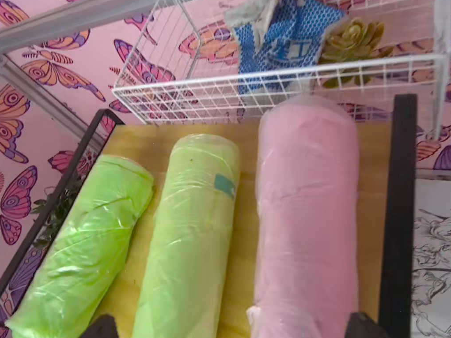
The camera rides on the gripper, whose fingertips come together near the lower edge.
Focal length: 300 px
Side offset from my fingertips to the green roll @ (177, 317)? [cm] left 2.7
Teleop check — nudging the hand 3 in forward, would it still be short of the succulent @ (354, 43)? yes
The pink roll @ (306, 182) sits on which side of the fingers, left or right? right
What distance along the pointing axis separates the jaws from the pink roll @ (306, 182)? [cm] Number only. 7.1
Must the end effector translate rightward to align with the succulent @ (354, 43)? yes
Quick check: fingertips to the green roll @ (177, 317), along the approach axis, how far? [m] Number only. 0.036
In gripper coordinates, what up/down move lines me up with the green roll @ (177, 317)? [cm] down 4.1
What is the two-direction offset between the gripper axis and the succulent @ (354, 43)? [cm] right 9.9 and up 6.1
